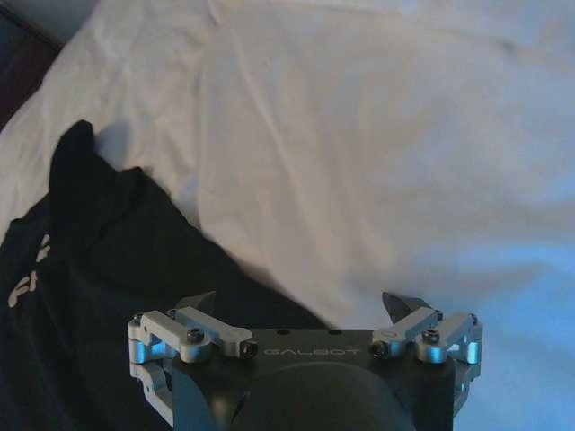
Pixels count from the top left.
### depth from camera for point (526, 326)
18.2cm.

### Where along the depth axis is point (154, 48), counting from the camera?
64.1cm.

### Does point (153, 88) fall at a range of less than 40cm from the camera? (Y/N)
N.

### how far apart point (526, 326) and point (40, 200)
75.5cm.

